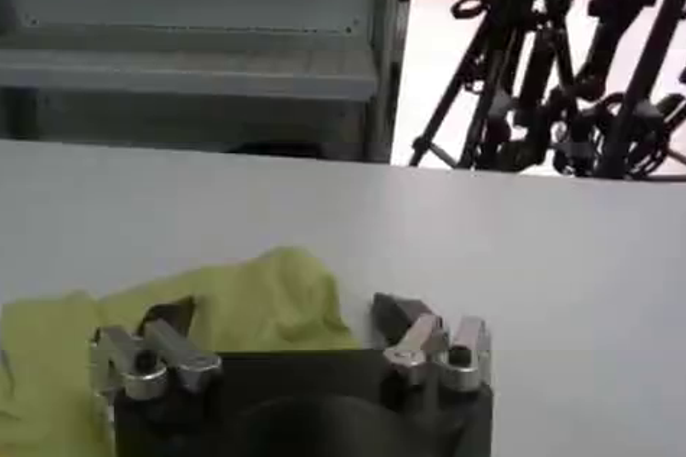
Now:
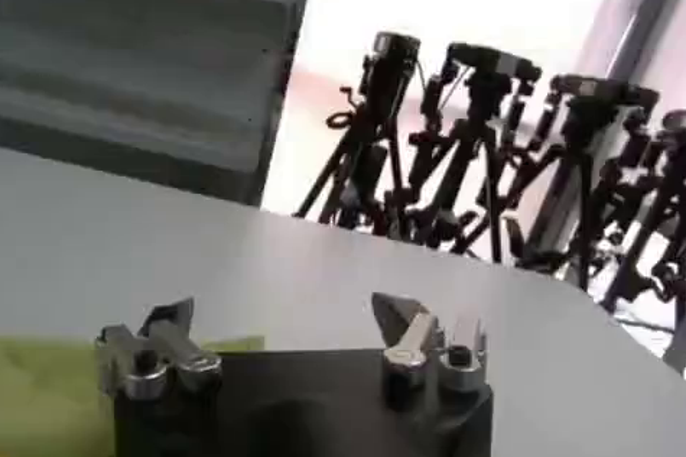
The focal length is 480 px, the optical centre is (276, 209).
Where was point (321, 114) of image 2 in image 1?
[446, 2]
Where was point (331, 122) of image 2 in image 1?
[457, 10]
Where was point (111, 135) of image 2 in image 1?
[191, 85]
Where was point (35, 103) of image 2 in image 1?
[97, 64]
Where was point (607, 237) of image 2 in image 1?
out of view
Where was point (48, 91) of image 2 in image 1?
[110, 47]
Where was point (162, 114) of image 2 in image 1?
[245, 46]
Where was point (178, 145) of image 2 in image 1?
[274, 81]
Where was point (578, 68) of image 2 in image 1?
out of view
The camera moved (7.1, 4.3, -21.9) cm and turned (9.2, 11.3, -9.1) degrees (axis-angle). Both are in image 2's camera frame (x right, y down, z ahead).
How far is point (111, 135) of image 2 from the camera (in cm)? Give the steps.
Match in image 1: (191, 85)
Lens distortion: small
With the camera's turn undone = (191, 85) rotated by (-9.2, -11.3, 9.1) degrees = (109, 141)
Parallax in y = 141 − 135 = 6 px, too small to triangulate
Depth by eye ≈ 103.4 cm
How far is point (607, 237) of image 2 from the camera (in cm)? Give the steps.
Match in image 1: out of view, so can't triangulate
Depth by eye ≈ 132.6 cm
